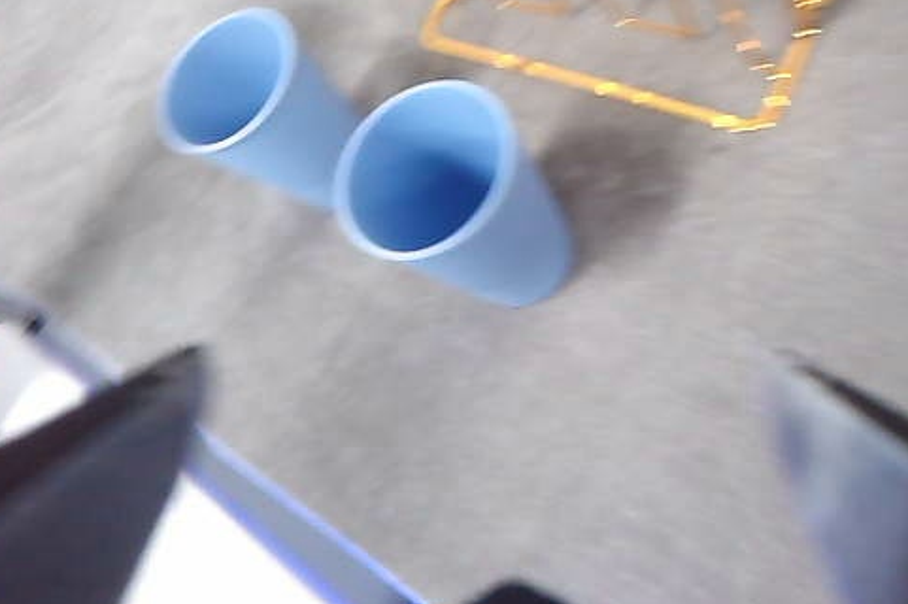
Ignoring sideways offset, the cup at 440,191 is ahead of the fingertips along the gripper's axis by 28 cm.
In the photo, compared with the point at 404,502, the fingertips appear higher.
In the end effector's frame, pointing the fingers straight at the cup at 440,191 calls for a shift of 3 cm to the left and 7 cm down.
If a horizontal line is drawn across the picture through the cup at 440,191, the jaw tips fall below it.
